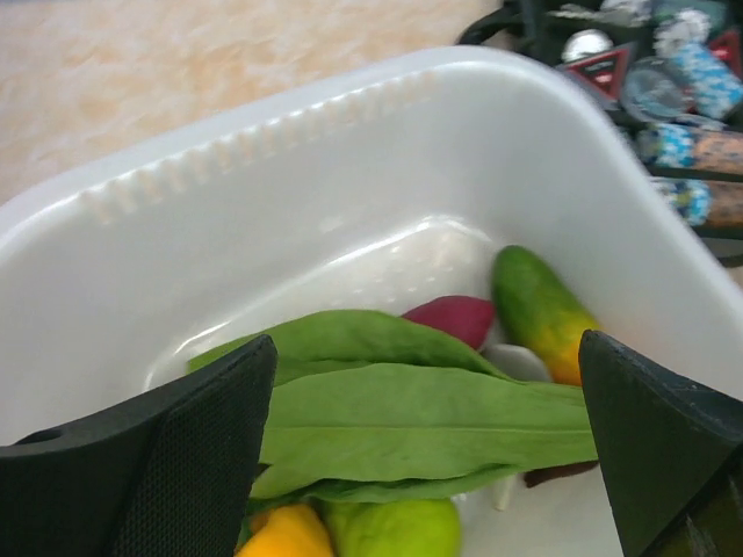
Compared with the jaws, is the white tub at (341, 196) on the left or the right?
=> Left
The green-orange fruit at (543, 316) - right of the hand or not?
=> Yes
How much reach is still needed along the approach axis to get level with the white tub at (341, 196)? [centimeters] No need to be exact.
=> 17 centimeters
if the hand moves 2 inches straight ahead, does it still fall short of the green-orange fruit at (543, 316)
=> Yes
